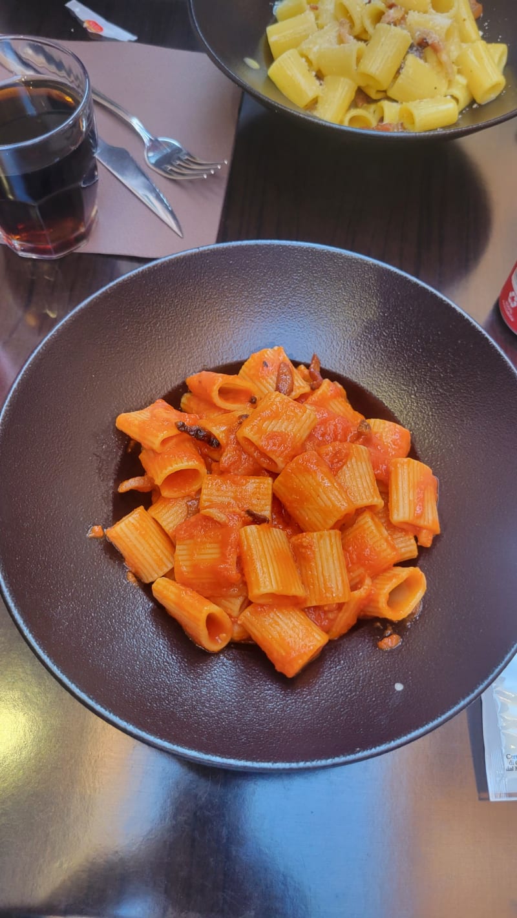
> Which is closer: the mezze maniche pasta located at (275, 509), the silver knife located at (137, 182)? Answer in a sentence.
Of the mezze maniche pasta located at (275, 509) and the silver knife located at (137, 182), the shallower in depth is the mezze maniche pasta.
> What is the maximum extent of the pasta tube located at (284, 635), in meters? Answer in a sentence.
The estimate for the length of the pasta tube located at (284, 635) is 0.040 meters.
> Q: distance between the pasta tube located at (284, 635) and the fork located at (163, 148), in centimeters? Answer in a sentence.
As the crow flies, the pasta tube located at (284, 635) to the fork located at (163, 148) is 35.2 centimeters.
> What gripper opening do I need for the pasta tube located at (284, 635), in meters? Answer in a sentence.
A gripper closing on the pasta tube located at (284, 635) needs an opening of about 0.027 meters.
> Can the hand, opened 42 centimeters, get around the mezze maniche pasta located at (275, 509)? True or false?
true
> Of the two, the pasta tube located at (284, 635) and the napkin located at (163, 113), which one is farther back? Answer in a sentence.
Depth comparison of the pasta tube located at (284, 635) and the napkin located at (163, 113): the farther is the napkin.
